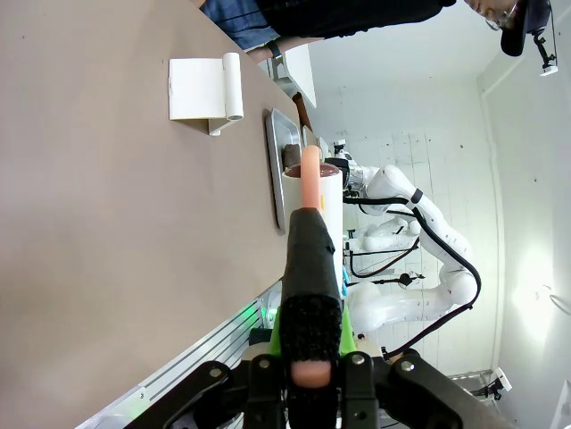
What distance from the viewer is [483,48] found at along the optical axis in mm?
2534

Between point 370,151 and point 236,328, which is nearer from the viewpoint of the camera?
point 236,328

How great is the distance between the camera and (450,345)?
347.2 cm

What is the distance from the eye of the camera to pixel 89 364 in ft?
0.861

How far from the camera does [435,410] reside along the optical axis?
3.12 inches

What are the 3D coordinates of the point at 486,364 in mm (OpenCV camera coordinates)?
(2550, 1832, 3270)

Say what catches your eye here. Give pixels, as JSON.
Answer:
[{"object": "lint roller", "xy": [311, 187]}]

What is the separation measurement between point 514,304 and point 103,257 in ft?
12.280

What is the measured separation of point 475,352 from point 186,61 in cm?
429.8

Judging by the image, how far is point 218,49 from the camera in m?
0.613

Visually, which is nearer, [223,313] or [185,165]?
[185,165]

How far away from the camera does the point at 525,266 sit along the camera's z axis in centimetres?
256.6

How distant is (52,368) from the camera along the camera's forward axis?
218mm

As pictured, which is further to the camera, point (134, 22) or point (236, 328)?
point (236, 328)

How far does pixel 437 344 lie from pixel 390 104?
2.996 m

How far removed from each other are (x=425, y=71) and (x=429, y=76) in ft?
0.385

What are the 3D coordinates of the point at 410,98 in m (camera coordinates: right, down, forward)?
(1.484, -1.426, 3.470)

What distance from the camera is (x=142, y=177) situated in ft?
1.256
